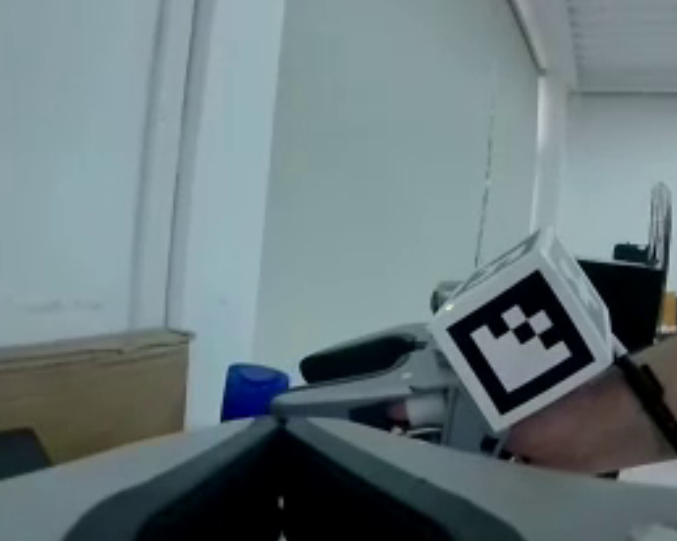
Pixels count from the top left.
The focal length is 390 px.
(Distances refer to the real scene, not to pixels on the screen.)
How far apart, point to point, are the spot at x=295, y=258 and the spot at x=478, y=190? Roughly 52.6 inches in a straight line.
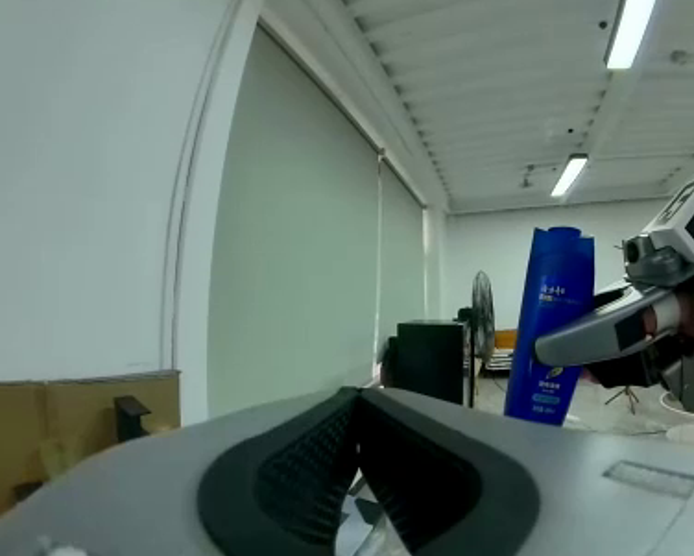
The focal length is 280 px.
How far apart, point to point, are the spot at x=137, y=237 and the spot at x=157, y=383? Roughly 13.7 inches in a straight line.
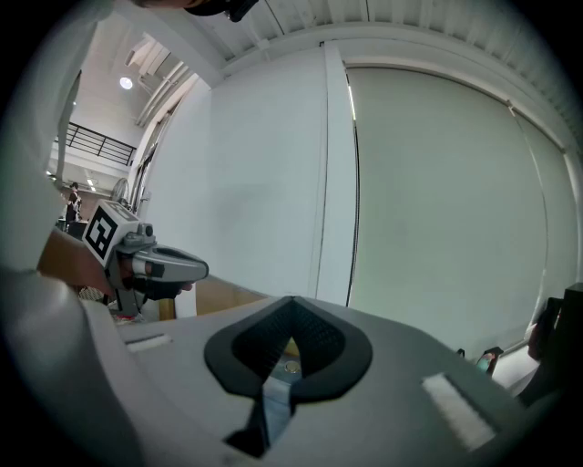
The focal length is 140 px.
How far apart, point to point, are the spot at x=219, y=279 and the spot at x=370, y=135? Roughly 39.8 inches in a straight line.
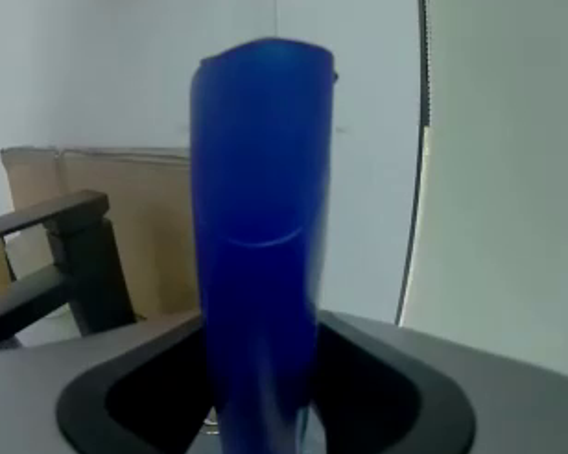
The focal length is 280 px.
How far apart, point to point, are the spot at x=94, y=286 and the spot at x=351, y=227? Roughly 8.4 inches in a straight line.
